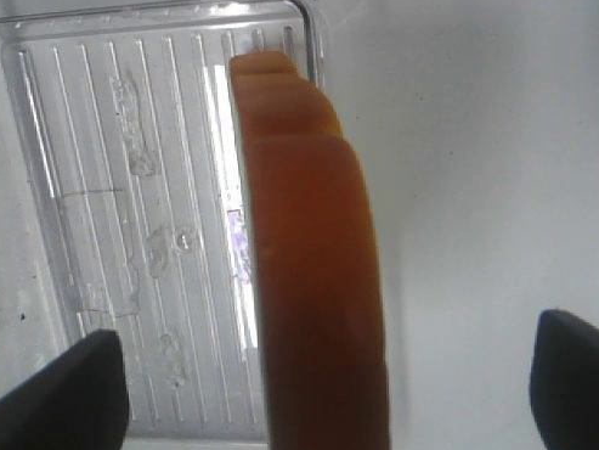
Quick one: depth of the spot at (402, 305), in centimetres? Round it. 23 cm
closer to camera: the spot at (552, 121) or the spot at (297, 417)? the spot at (297, 417)
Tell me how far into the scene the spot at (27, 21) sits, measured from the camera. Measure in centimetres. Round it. 22 cm
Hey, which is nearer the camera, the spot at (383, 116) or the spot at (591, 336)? the spot at (591, 336)
